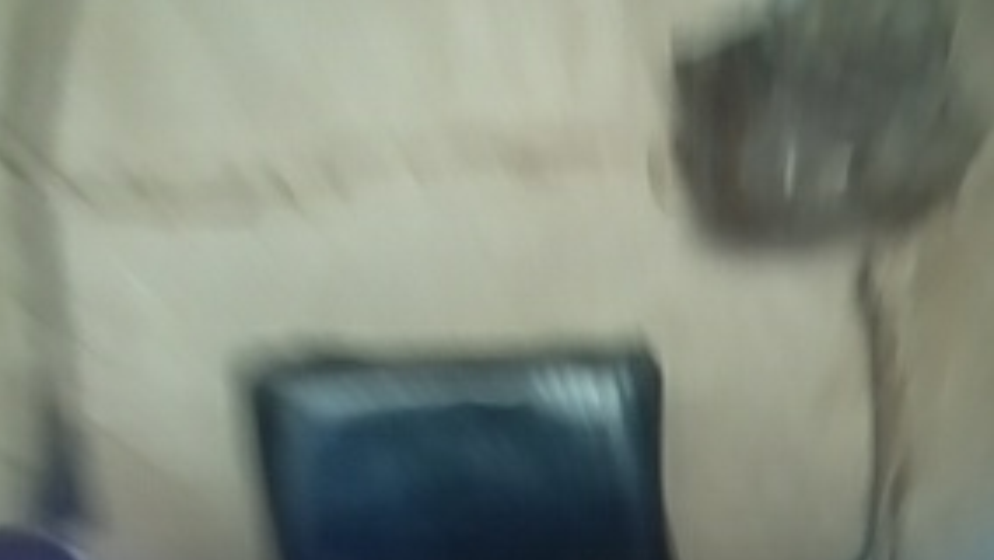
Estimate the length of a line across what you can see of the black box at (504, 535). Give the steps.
True span ≈ 4.8 cm
Edge pixels: (277, 558), (667, 519)
Apparent span = √((667 - 277)² + (558 - 519)²) = 392 px
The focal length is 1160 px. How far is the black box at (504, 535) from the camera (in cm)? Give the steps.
Depth = focal length · true span / apparent span = 1160 · 4.8 / 392 = 14.2 cm
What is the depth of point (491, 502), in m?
0.139
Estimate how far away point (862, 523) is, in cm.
14.6
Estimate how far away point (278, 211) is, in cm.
14.9
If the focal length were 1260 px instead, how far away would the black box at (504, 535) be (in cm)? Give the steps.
Depth = focal length · true span / apparent span = 1260 · 4.8 / 392 = 15.4 cm
